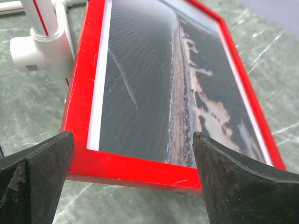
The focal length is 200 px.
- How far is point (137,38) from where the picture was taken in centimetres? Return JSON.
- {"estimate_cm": 28.0}
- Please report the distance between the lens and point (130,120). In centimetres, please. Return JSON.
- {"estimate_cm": 20.2}
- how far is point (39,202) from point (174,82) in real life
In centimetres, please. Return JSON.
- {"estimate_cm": 22.1}
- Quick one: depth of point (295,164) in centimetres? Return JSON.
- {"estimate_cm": 34.7}
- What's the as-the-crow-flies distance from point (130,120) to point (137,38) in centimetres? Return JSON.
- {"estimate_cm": 13.6}
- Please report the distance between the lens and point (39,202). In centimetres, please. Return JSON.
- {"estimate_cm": 9.8}
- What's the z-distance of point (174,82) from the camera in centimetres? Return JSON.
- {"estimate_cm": 28.2}
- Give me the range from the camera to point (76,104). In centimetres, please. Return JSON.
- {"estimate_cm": 17.2}
